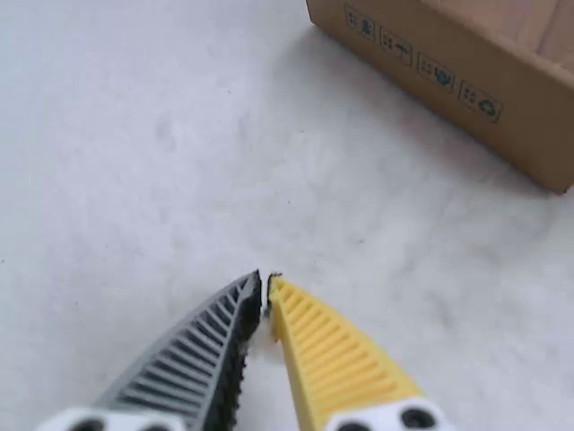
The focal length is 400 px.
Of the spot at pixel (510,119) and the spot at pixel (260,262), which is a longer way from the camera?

the spot at pixel (260,262)

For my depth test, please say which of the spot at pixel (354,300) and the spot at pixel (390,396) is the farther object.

the spot at pixel (354,300)

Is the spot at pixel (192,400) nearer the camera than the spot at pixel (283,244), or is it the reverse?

the spot at pixel (192,400)

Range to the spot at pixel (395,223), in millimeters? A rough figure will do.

~171 mm

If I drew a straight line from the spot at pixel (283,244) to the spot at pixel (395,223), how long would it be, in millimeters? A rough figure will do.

~49 mm

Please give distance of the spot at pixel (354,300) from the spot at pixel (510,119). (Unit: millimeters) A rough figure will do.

~89 mm

